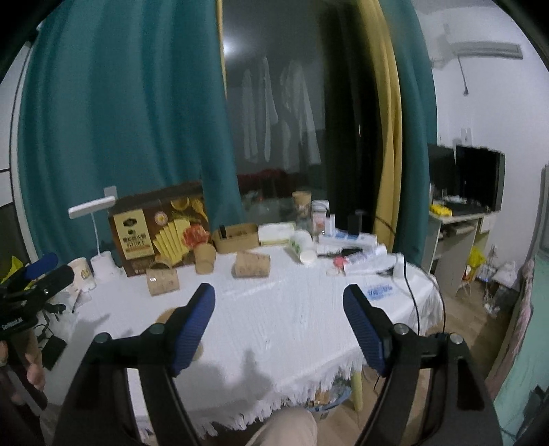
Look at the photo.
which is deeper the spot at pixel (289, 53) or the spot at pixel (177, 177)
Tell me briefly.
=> The spot at pixel (289, 53).
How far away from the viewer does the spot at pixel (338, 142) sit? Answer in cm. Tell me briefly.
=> Around 120.2 cm.
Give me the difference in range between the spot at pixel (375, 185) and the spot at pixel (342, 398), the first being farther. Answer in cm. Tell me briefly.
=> Roughly 50.9 cm farther from the camera.
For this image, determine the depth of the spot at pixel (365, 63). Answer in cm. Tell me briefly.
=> Somewhere near 86.4 cm.
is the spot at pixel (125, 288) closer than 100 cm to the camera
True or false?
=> True.
